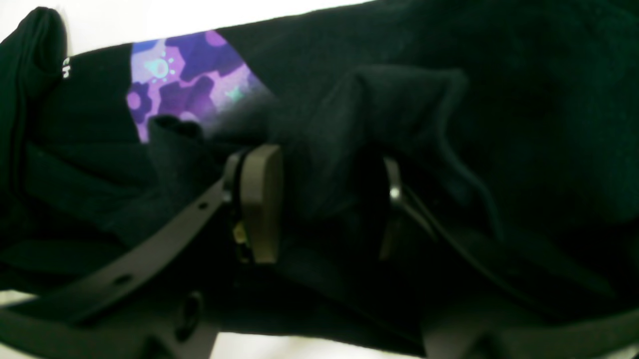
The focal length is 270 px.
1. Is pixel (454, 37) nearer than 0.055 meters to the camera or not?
no
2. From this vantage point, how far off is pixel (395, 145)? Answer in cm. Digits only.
10
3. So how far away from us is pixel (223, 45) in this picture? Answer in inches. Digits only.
5
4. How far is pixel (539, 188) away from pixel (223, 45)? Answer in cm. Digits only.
15
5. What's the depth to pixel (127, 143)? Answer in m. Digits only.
0.13
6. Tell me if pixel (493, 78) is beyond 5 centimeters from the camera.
yes
